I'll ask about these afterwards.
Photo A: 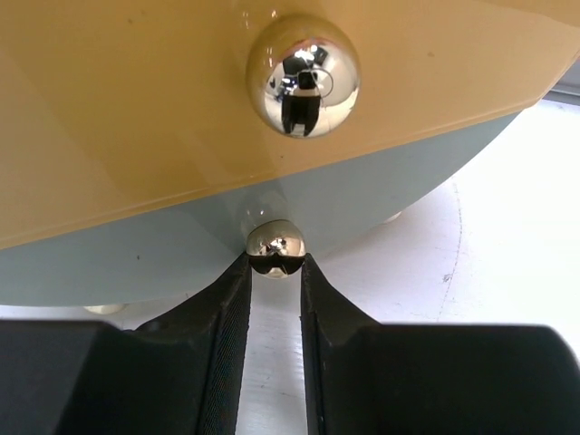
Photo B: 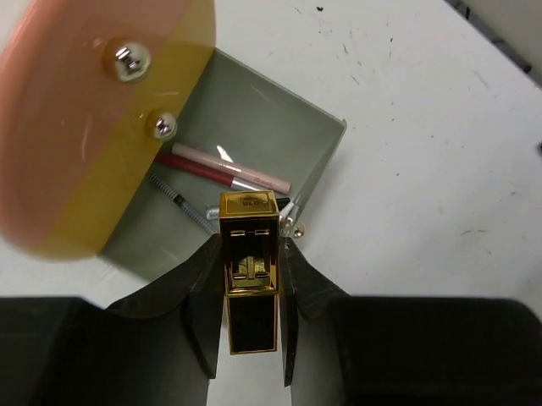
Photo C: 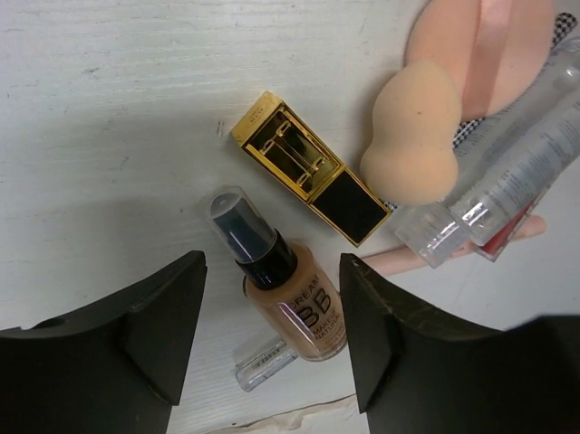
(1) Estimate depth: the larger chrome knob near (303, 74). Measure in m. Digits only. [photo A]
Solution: 0.073
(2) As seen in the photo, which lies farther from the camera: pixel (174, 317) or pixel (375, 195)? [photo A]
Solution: pixel (375, 195)
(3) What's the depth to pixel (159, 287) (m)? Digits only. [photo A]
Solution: 0.141
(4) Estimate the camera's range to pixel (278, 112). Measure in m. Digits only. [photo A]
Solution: 0.078
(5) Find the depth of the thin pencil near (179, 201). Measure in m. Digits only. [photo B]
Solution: 0.341
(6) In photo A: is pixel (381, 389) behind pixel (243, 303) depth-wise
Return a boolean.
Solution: False
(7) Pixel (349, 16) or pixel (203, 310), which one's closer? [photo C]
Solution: pixel (349, 16)
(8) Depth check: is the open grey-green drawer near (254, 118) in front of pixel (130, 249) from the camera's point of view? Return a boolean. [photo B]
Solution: False
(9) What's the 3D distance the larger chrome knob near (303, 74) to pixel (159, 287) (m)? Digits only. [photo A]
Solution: 0.105
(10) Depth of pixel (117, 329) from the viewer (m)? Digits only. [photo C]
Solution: 0.073
